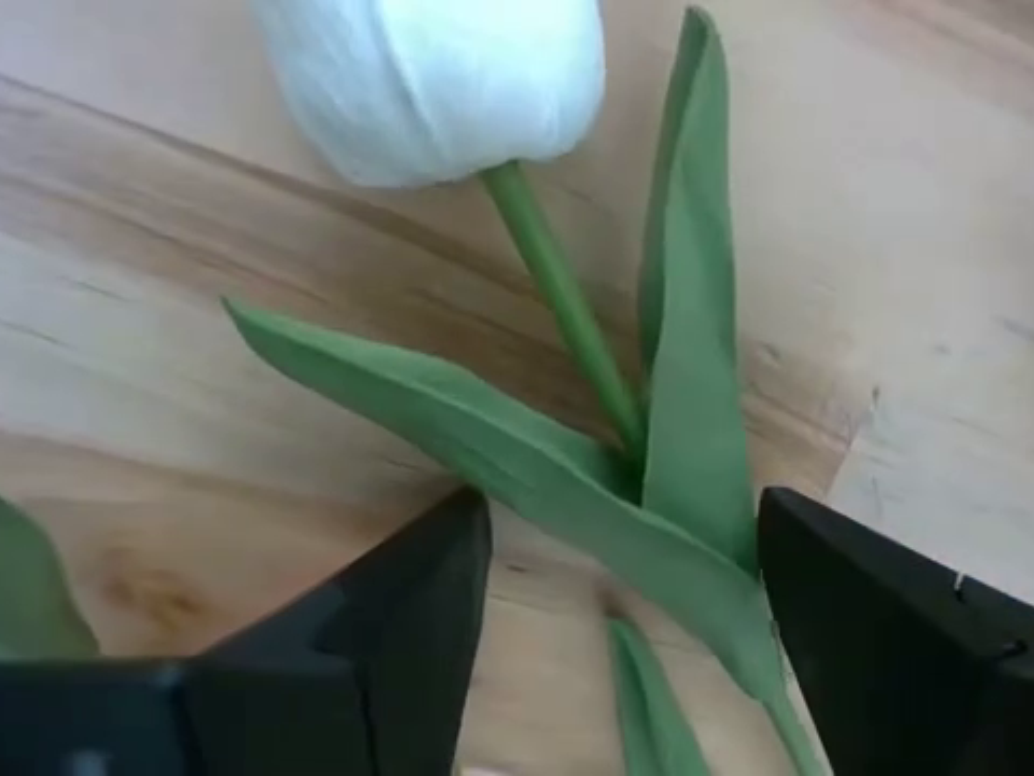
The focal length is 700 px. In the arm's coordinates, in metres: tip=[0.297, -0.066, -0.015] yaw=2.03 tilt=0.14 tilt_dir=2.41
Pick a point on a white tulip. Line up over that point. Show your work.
White tulip: pixel (431, 80)
Where the gripper would land: (626, 516)
Error right in the image ≈ -0.026 m
Error up in the image ≈ 0.061 m
Image right, in the arm's axes = (cos(yaw), sin(yaw)) = (cos(2.03), sin(2.03)) = (-0.443, 0.896)
Image up, in the arm's axes = (-sin(yaw), cos(yaw)) = (-0.896, -0.443)
Move = error right · image right + error up · image up = -0.026 · (-0.443, 0.896) + 0.061 · (-0.896, -0.443) = (-0.043, -0.050) m
Goal = tip + move = (0.297, -0.066) + (-0.043, -0.050) = (0.254, -0.116) m
Length of the move = √((-0.043)² + (-0.050)²) = 0.066 m
Lined up to begin with (within 0.02 m)? 0.066 ≥ 0.02, so no
